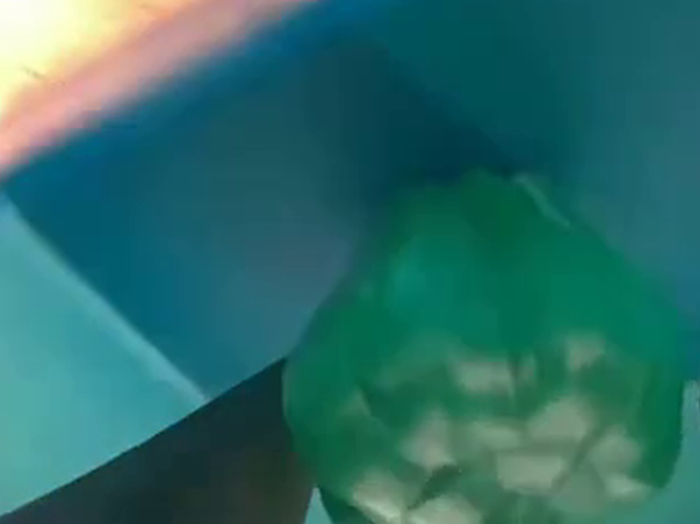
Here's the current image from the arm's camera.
estimated depth of point (133, 48): 11.0 cm
point (181, 237) camera distance: 13.2 cm
point (244, 111) depth estimate: 11.5 cm
point (415, 511) distance from viewpoint: 9.2 cm
lens-to-point (167, 181) distance: 12.4 cm
point (255, 498) distance to camera: 8.1 cm
